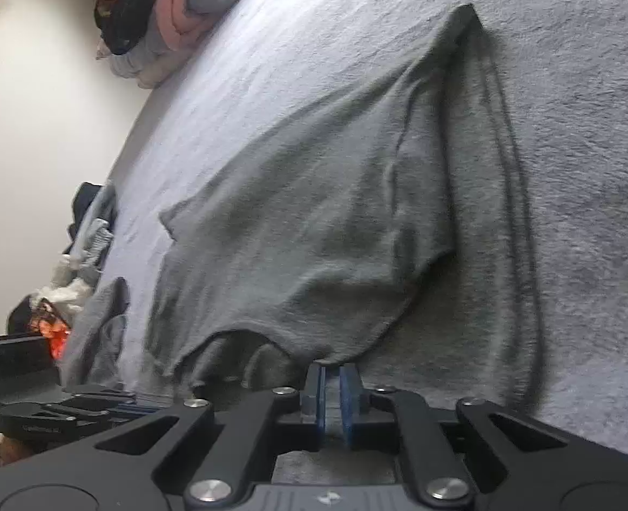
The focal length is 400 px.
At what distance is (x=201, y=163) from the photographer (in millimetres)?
526

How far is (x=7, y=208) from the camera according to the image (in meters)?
1.534

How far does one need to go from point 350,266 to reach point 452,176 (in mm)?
68

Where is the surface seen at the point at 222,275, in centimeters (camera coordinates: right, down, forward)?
(-7.2, 1.5, 31.1)

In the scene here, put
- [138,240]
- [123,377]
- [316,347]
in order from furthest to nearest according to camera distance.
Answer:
1. [138,240]
2. [123,377]
3. [316,347]

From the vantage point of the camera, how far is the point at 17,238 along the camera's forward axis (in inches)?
60.68

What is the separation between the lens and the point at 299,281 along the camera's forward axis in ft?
0.724

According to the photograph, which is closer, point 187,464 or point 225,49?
point 187,464

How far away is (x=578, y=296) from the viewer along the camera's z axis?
0.119m

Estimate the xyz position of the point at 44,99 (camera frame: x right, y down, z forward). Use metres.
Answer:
(-1.515, -0.890, 1.760)

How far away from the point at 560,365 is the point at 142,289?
0.493 metres

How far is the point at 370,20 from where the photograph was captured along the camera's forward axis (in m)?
0.340

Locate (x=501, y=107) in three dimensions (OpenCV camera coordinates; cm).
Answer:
(9.3, -7.5, 17.6)

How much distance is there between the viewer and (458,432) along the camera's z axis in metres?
0.077

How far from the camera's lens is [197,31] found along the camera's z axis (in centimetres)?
124.0

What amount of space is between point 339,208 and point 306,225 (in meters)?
0.032

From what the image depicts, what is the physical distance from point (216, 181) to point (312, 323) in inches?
8.97

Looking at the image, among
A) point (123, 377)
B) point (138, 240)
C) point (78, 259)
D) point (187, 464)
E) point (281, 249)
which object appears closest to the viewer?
point (187, 464)

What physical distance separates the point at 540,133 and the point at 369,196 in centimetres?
9.1

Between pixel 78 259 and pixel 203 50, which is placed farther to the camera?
pixel 203 50

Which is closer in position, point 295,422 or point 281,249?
point 295,422

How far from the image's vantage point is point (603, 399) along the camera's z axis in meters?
0.097

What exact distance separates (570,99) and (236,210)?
0.253 metres
